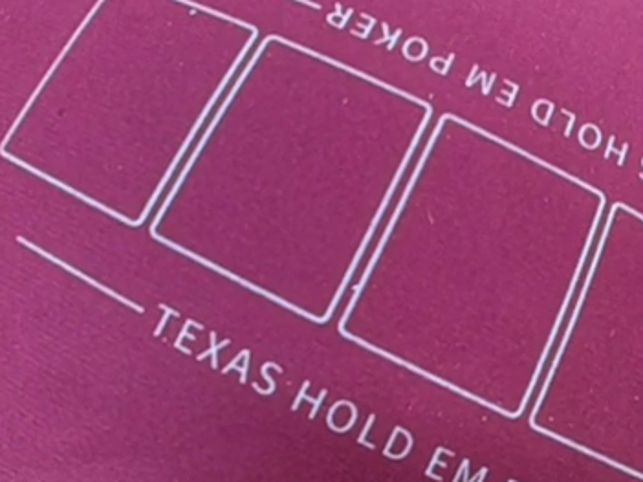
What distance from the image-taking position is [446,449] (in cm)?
9.9

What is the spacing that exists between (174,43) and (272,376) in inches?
2.63

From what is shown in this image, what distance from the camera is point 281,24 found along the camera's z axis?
0.118 m

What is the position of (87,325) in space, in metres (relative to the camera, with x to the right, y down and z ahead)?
(-0.041, 0.015, 0.103)

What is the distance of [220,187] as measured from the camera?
110 mm

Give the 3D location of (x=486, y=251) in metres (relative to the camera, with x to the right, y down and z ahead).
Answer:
(0.029, 0.002, 0.107)

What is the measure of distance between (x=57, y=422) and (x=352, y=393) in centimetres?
5.2

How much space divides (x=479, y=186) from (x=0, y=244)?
0.090 m

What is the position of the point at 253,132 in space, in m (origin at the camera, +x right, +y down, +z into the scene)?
(-0.012, -0.020, 0.112)

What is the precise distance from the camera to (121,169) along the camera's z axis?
110 millimetres

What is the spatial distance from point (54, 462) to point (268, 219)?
5.8cm

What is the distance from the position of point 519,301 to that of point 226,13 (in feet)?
0.259

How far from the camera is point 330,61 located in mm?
116

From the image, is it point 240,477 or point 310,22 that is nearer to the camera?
point 240,477

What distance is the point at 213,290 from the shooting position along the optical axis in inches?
4.14

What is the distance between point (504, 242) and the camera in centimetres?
10.8

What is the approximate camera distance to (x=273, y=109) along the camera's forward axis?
11.3cm

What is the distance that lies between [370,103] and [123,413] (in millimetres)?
71

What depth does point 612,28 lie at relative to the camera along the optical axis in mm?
120
